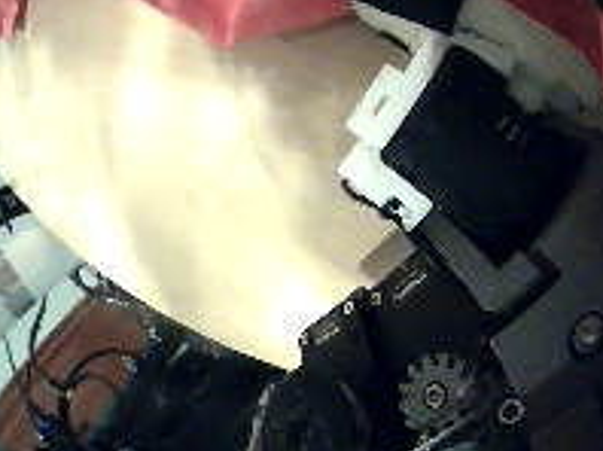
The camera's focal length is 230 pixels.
distance from camera to the spot at (x=236, y=129)? Measure in inches. 3.2 inches.
Report the depth value at the spot at (x=92, y=77). Measure in inches. 2.9 inches.
So how far away from us is the spot at (x=92, y=141) in this picture? Measure in inches. 3.9 inches.
